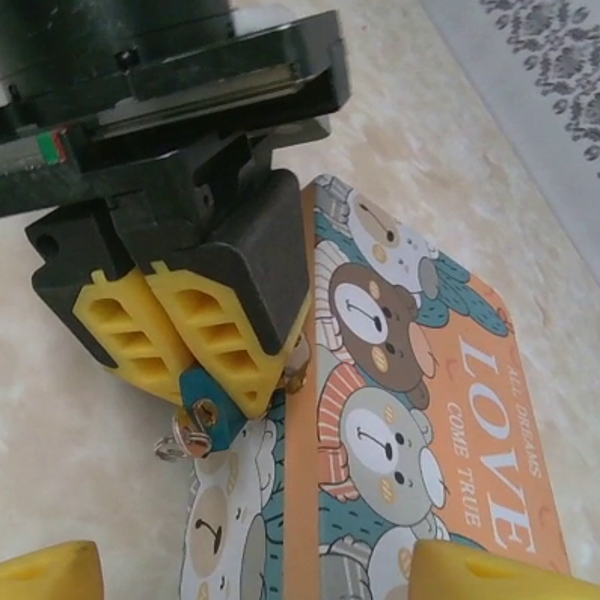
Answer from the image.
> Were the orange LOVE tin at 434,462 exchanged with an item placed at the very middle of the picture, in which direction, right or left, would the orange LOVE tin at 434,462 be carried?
left
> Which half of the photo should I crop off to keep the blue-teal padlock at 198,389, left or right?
right
